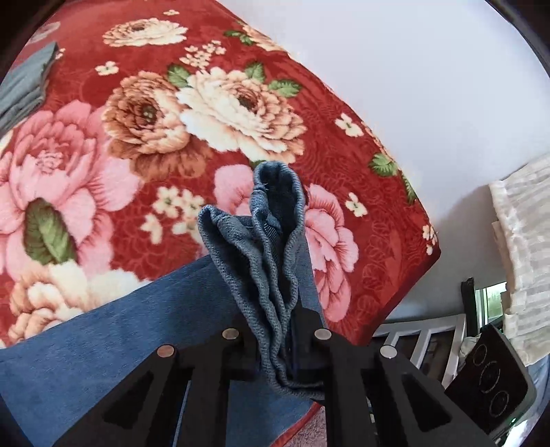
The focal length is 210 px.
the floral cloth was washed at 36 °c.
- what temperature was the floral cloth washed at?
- 36 °c
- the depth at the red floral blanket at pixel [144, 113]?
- 0.189 meters
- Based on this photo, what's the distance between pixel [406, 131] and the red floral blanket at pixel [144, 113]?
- 0.412 meters
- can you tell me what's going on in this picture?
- a black gripper is holding a bunched-up piece of blue fabric over a red floral cloth, with more blue fabric lying on it and a white wall off to the side.
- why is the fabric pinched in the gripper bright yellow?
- it isn't yellow, it's blue
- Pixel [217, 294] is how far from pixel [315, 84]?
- 0.382 meters
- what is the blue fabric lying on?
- a red cloth with a floral print
